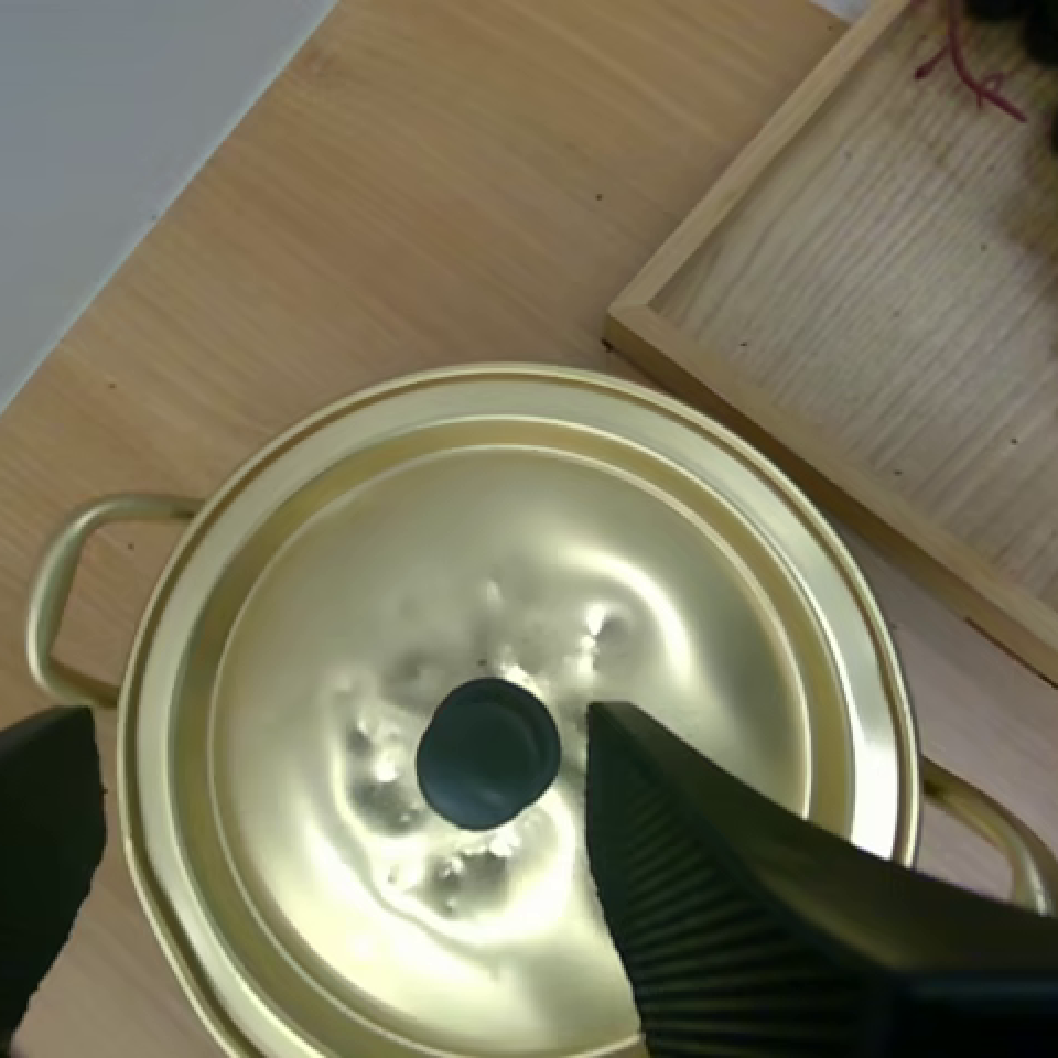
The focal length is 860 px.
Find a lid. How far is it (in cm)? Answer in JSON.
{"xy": [638, 598], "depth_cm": 18.5}
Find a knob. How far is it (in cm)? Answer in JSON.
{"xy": [488, 752], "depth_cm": 15.9}
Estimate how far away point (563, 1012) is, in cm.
17.9
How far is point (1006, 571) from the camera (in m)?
0.230
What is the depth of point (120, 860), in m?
0.274
